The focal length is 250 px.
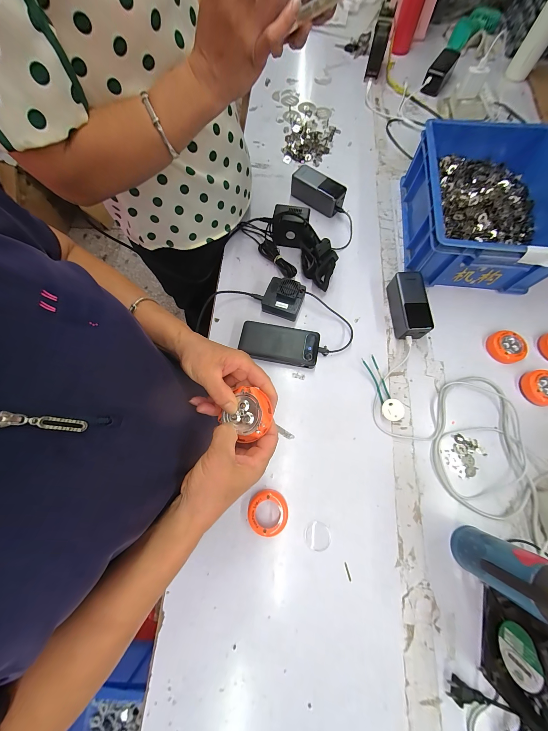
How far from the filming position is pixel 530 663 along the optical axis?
302 millimetres

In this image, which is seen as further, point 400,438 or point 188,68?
point 400,438

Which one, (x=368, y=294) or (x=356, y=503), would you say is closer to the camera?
(x=356, y=503)

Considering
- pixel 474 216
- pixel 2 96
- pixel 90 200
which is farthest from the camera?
pixel 474 216

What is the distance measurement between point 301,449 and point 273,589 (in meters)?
0.21

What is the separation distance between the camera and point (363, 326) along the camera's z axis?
20.80 inches

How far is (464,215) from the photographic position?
0.52m

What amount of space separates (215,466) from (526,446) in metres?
0.56

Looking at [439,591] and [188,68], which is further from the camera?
[439,591]

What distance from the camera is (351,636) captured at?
37.2 cm

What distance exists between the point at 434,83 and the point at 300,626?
1.47m

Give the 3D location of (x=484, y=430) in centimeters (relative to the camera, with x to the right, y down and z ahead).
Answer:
(39.0, 12.1, 45.8)

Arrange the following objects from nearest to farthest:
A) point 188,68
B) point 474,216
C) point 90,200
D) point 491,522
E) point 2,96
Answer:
1. point 2,96
2. point 188,68
3. point 90,200
4. point 491,522
5. point 474,216

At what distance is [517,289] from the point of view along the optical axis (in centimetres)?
54.5

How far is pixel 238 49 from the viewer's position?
285 millimetres

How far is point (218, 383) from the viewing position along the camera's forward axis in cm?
27.3

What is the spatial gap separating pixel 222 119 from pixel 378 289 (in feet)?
1.39

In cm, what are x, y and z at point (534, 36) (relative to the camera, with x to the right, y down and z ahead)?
(82.7, -104.4, 78.3)

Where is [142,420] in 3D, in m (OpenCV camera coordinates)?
(-0.120, 0.050, 0.226)

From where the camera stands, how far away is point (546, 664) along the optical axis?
0.954 ft

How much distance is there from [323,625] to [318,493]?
7.10 inches

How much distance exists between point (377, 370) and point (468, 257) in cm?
27.7

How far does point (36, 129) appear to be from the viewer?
0.872 ft
